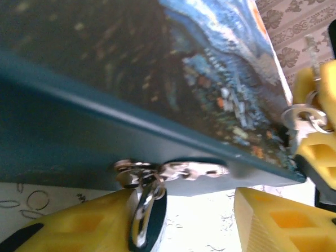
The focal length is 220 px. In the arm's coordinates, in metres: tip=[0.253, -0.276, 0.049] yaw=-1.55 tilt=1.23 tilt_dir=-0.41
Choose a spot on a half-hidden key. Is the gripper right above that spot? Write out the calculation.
Half-hidden key: pixel (302, 129)
Where the gripper would land: (186, 197)
Gap right in the picture ≈ 0.007 m
Gap up in the picture ≈ 0.017 m
Picture right, in the arm's axes = (cos(yaw), sin(yaw)) = (cos(-1.55), sin(-1.55)) = (0.021, -1.000)
Picture up, in the arm's axes = (-sin(yaw), cos(yaw)) = (1.000, 0.021)
Move = gap right * picture right + gap up * picture up = 0.007 * (0.021, -1.000) + 0.017 * (1.000, 0.021) = (0.017, -0.007) m
Target = tip + move = (0.253, -0.276) + (0.017, -0.007) = (0.270, -0.283) m
Length of the move = sqrt(0.017^2 + (-0.007)^2) = 0.018 m
Lined up (within 0.02 m)? 0.018 < 0.02, so yes
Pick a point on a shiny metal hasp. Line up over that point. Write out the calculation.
Shiny metal hasp: pixel (185, 170)
Where the gripper would land: (186, 197)
Gap right in the picture ≈ -0.024 m
Gap up in the picture ≈ 0.001 m
Picture right, in the arm's axes = (cos(yaw), sin(yaw)) = (cos(-1.55), sin(-1.55)) = (0.021, -1.000)
Picture up, in the arm's axes = (-sin(yaw), cos(yaw)) = (1.000, 0.021)
Move = gap right * picture right + gap up * picture up = -0.024 * (0.021, -1.000) + 0.001 * (1.000, 0.021) = (0.000, 0.024) m
Target = tip + move = (0.253, -0.276) + (0.000, 0.024) = (0.253, -0.252) m
Length of the move = sqrt(0.000^2 + 0.024^2) = 0.024 m
Lined up before the move (within 0.02 m)? 0.024 >= 0.02, so no
